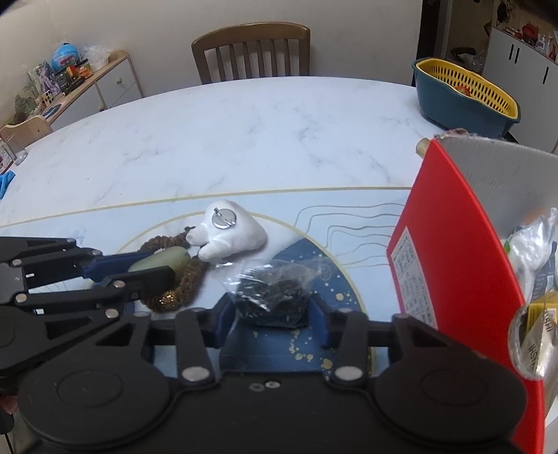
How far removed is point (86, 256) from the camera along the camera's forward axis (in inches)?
5.68

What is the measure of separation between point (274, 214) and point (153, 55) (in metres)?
1.13

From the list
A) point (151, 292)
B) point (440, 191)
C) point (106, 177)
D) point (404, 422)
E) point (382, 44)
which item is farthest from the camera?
point (382, 44)

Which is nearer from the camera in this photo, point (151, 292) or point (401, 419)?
point (401, 419)

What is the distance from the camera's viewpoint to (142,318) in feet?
0.27

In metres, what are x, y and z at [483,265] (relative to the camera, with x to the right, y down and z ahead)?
(0.084, 0.011, 0.078)

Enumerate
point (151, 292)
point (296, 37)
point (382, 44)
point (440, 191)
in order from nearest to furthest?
1. point (440, 191)
2. point (151, 292)
3. point (296, 37)
4. point (382, 44)

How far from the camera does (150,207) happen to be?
0.25 metres

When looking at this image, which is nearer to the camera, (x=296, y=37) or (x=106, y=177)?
(x=106, y=177)

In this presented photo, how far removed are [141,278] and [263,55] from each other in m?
1.06

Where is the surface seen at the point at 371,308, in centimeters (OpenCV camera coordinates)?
(7.1, 5.1, 17.3)

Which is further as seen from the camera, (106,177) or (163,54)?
(163,54)

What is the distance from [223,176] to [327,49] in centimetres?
100.1

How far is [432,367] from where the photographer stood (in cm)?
5.3

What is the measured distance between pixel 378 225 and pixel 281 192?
0.312 ft

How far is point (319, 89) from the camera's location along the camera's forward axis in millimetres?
371

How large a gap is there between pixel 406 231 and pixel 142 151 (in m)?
0.33

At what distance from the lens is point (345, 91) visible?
366 millimetres

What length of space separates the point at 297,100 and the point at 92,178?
32.3 centimetres

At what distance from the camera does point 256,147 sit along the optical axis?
0.29 m

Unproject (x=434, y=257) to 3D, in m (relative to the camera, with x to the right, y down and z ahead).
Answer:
(0.084, 0.010, 0.117)

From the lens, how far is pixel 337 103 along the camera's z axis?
34.2 centimetres

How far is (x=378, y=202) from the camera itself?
0.751ft
